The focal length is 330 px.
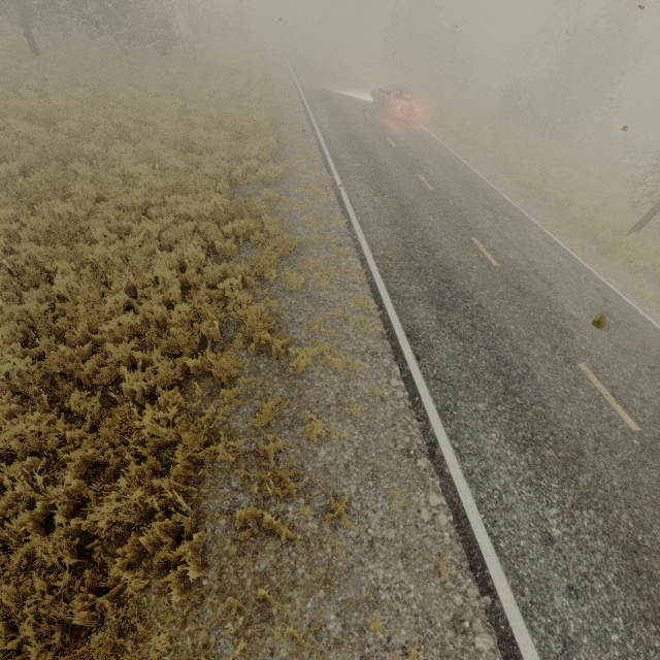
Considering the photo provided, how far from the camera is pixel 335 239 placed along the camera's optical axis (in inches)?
369

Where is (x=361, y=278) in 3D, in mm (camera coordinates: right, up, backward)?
(776, 1259, -8141)

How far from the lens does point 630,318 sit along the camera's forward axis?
8.25m

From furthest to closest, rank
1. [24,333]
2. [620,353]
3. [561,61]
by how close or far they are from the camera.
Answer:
[561,61] > [620,353] > [24,333]

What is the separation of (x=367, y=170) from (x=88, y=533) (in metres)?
13.5

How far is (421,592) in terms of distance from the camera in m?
3.87

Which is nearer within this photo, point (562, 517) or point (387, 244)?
point (562, 517)

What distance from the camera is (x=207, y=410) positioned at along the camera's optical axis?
4.92 metres

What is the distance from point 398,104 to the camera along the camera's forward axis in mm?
19781

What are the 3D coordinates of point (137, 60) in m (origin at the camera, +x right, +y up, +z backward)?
(-12.47, 17.48, -21.39)

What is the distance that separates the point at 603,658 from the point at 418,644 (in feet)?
6.55

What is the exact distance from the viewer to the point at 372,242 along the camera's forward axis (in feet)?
30.3

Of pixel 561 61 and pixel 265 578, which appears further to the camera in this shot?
pixel 561 61

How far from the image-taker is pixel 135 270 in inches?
265

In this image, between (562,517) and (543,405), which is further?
(543,405)

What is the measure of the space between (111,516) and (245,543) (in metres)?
1.54

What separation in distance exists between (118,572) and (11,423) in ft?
9.19

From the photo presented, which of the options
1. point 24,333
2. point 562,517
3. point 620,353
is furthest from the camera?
point 620,353

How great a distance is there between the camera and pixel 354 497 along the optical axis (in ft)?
14.8

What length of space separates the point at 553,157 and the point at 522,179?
8.41 metres

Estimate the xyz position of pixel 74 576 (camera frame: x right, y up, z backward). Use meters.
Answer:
(-2.57, -2.49, -3.33)

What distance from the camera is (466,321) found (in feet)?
23.8

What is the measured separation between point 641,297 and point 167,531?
13.1 meters
